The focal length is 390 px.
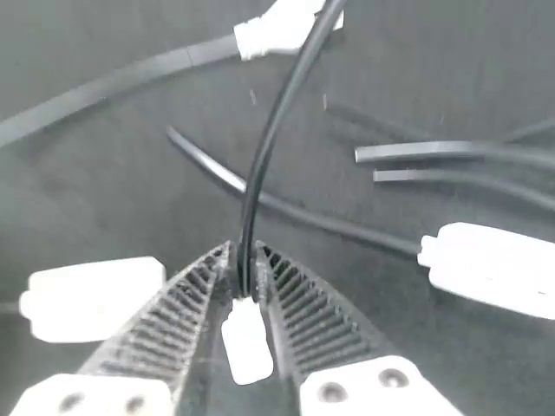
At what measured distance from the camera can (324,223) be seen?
18.3cm

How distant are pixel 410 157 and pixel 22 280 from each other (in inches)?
7.48

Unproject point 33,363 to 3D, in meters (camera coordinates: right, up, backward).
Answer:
(-0.108, -0.073, -0.179)

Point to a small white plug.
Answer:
(247,341)

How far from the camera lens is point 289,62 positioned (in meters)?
0.195

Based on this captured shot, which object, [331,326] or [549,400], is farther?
[549,400]

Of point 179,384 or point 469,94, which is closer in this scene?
point 179,384

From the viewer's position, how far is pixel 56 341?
0.574 feet

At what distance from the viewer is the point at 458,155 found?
0.185 m

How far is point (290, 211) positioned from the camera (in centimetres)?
18.4

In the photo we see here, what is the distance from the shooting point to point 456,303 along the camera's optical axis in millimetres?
175

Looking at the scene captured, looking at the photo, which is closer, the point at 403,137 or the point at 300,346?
the point at 300,346

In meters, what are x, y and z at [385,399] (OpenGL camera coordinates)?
(0.021, -0.036, -0.072)

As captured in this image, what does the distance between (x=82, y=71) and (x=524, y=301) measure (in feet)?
0.759

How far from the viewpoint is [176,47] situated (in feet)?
0.650

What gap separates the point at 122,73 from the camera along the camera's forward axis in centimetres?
19.7

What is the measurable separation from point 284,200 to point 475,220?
0.288 ft

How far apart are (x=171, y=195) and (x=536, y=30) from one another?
0.195 m
